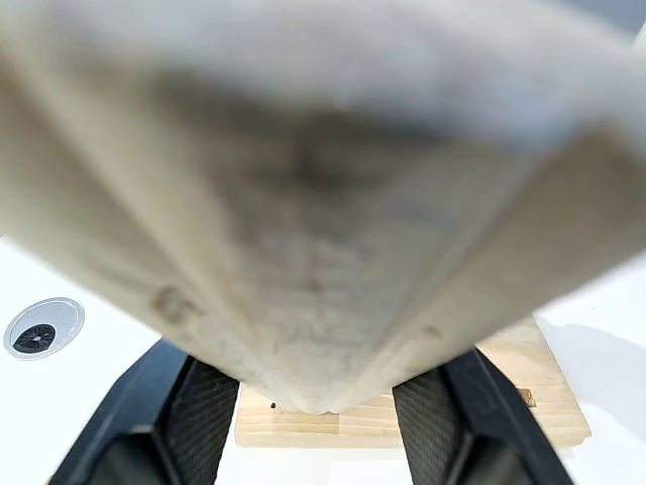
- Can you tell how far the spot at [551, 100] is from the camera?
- 5.9 centimeters
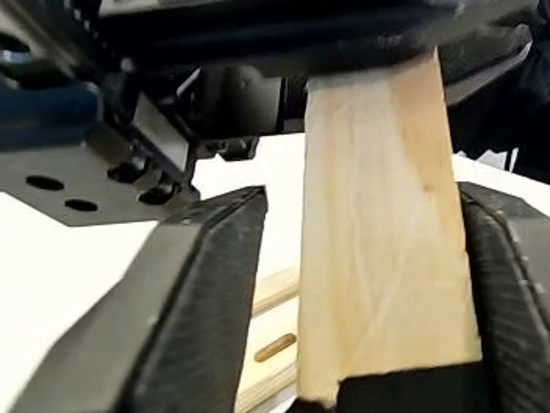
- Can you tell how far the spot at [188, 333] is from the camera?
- 6.8 centimeters
